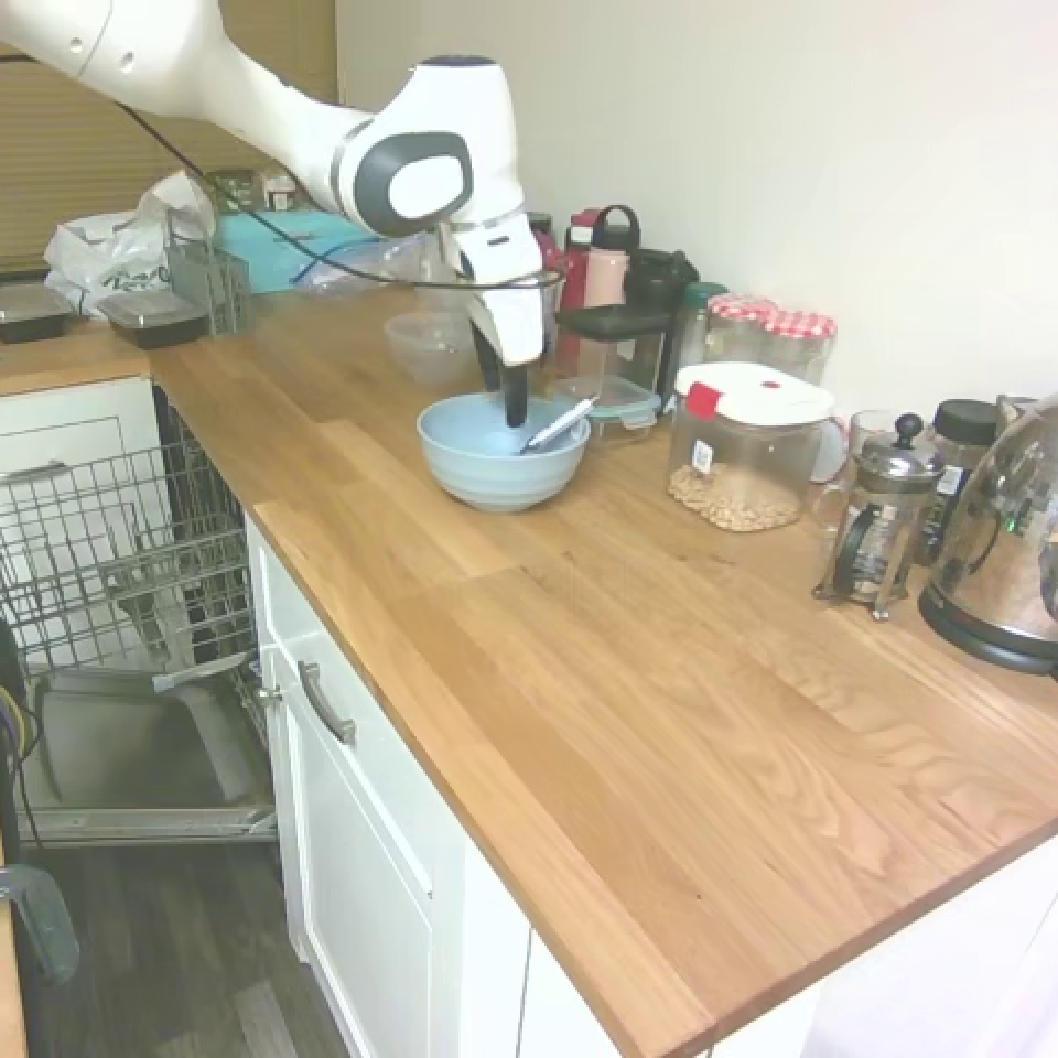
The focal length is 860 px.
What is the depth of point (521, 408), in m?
0.89
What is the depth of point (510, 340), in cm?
79.1
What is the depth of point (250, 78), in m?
0.73
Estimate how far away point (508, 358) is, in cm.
80.0
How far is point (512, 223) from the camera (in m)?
0.79
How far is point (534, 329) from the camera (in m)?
0.79
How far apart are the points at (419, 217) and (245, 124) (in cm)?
17.6
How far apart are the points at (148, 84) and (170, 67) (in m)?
0.02
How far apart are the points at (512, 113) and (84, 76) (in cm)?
35.3
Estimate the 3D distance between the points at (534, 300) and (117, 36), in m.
0.39
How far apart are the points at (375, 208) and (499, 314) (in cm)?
14.4
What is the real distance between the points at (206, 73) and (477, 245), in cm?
27.0
